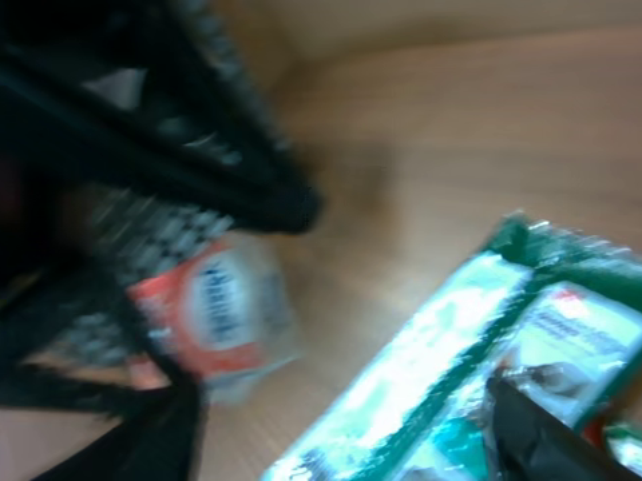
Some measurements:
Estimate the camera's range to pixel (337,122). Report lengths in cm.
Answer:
62.8
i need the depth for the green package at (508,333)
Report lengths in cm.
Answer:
27.6
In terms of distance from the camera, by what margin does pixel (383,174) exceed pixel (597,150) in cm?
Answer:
13.8
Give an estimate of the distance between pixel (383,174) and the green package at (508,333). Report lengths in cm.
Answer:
25.9
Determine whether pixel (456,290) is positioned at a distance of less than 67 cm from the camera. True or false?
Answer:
true
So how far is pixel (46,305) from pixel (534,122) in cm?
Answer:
42.3
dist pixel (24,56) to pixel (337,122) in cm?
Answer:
57.9
